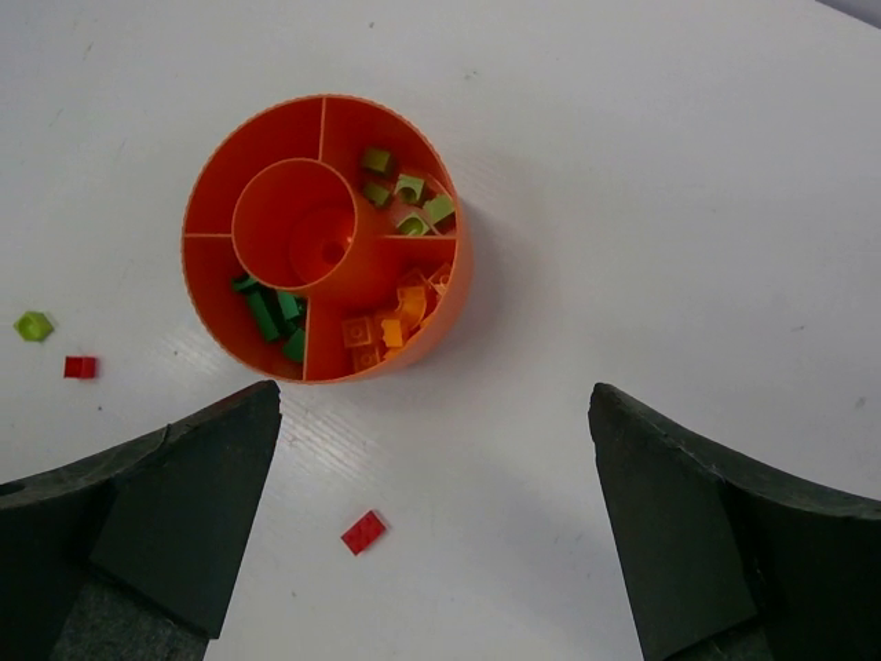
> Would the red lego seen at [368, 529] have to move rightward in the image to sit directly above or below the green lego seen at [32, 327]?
no
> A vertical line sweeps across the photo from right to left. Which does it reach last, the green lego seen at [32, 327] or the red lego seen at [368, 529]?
the green lego
